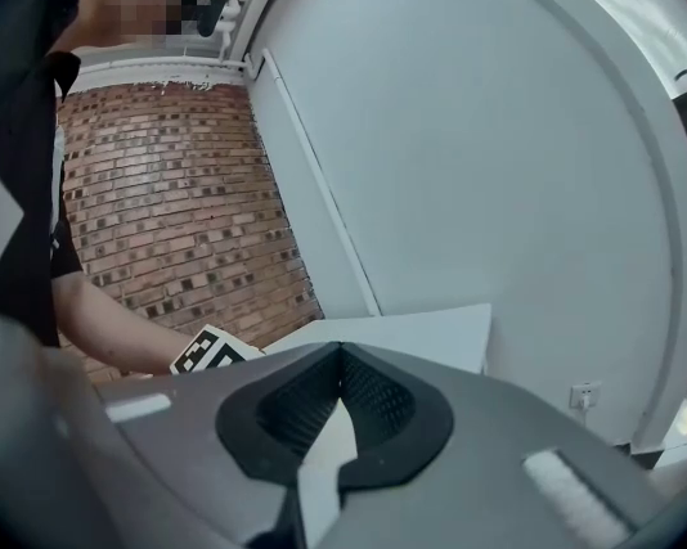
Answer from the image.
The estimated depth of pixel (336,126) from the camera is 59 cm.
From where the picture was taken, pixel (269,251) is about 94 cm away.
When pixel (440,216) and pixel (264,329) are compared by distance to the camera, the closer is pixel (440,216).
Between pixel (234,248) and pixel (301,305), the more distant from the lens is pixel (301,305).
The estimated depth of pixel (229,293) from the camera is 79 cm.
